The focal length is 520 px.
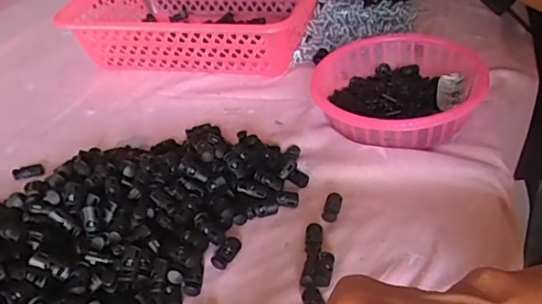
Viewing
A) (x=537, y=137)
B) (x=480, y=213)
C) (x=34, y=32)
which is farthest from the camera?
(x=34, y=32)

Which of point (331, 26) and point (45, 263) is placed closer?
point (45, 263)

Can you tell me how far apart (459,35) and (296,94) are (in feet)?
0.765

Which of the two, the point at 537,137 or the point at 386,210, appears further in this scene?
the point at 537,137

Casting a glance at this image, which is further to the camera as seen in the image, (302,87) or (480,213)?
(302,87)

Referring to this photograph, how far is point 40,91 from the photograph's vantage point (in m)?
0.683

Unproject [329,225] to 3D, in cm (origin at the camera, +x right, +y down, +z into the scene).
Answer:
(5.0, 6.2, 43.1)

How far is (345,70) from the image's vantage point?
578 mm

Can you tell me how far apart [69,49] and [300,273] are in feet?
1.623

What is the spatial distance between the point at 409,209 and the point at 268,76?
0.266m

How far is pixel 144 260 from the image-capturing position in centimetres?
40.8

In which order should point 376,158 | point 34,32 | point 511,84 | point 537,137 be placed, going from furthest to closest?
1. point 34,32
2. point 537,137
3. point 511,84
4. point 376,158

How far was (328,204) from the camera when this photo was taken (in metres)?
0.438

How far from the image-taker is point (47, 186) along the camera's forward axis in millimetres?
470

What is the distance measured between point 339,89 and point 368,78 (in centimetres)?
3.5

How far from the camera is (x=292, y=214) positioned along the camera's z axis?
0.446 meters

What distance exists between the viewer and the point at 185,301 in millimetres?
390

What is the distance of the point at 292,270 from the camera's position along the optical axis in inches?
15.73

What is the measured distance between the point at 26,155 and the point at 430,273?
426mm

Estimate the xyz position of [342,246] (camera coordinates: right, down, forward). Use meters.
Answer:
(0.058, 0.076, 0.412)

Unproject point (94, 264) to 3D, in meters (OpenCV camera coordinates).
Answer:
(-0.130, 0.085, 0.402)

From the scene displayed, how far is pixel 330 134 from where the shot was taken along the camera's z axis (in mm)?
508

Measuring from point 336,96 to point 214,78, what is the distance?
0.163 m
